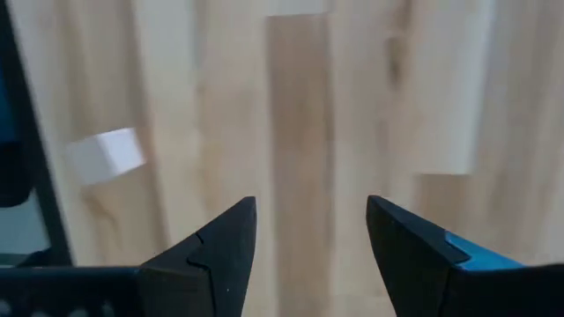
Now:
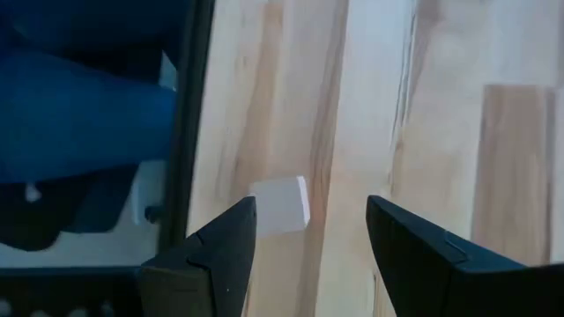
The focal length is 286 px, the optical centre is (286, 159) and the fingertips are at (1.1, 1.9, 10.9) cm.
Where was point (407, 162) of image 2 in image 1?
[209, 104]
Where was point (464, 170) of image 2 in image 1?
[257, 103]
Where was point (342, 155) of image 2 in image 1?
[156, 104]
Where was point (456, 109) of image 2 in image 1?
[242, 45]
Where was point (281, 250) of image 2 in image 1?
[128, 189]
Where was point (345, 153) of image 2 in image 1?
[158, 102]
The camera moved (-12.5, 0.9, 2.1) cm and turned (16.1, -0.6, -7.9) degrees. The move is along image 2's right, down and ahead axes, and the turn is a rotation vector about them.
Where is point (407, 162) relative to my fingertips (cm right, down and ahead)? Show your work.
Same point in image 1: (209, 104)
Lens distortion: small
Without the rotation = (209, 104) rotated by (-16.1, 0.6, 7.9) degrees = (216, 175)
Shift in x = 216 - 407 = -191 px
Pixels from centre = 216 - 286 = -70 px
Depth = (focal length · move right - pixels from centre · move ahead) / shift = (286 · (-12.5) - (-70) · 2.1) / (-191) = (-3575 - (-147)) / (-191) = -3428 / (-191) = 17.9 cm
Right of the camera = (x - centre x) · depth / focal length = (407 - 286) · 17.9 / 286 = 7.6 cm
Down from the camera = (y - centre y) · depth / focal length = (162 - 159) · 17.9 / 286 = 0.2 cm
From the fingertips = (right, down, depth) - fingertips = (7.6, 0.2, 17.9) - (1.1, 1.9, 10.9) = (6.5, -1.7, 7.0) cm
Is that point where the fingertips would close? no
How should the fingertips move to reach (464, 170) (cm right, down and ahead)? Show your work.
Same point in image 1: (257, 103)
Lens distortion: small
Without the rotation = (257, 103) rotated by (-16.1, 0.6, 7.9) degrees = (263, 181)
Shift in x = 263 - 464 = -201 px
Pixels from centre = 263 - 286 = -23 px
Depth = (focal length · move right - pixels from centre · move ahead) / shift = (286 · (-12.5) - (-23) · 2.1) / (-201) = (-3575 - (-48.3)) / (-201) = -3526.7 / (-201) = 17.5 cm
Right of the camera = (x - centre x) · depth / focal length = (464 - 286) · 17.5 / 286 = 10.9 cm
Down from the camera = (y - centre y) · depth / focal length = (170 - 159) · 17.5 / 286 = 0.7 cm
From the fingertips = (right, down, depth) - fingertips = (10.9, 0.7, 17.5) - (1.1, 1.9, 10.9) = (9.8, -1.2, 6.6) cm
Is that point where the fingertips would close? no
